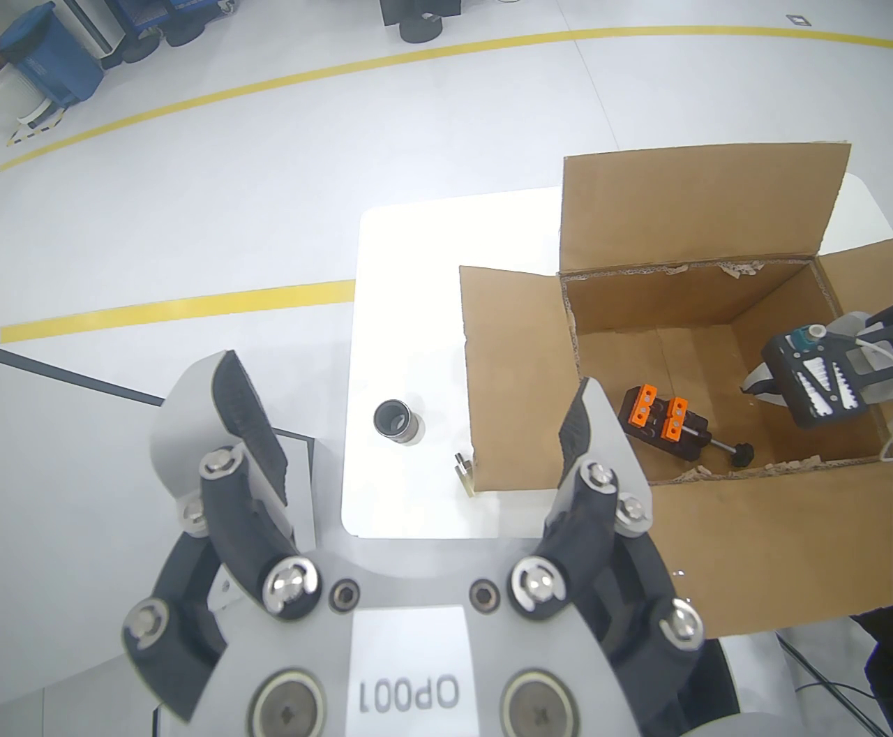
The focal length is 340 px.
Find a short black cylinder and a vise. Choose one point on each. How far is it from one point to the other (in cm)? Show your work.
Short black cylinder: pixel (397, 420), depth: about 44.8 cm
Vise: pixel (665, 423), depth: about 42.0 cm
Offset across the image: about 34.9 cm
Depth offset = 44.8 - 42.0 = 2.8 cm
Straight-line distance = sqrt(offset across the image^2 + depth offset^2) = sqrt(34.9^2 + 2.8^2) = 35.0 cm
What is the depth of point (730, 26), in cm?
161.1
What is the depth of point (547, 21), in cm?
177.5
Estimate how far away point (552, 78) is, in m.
1.607
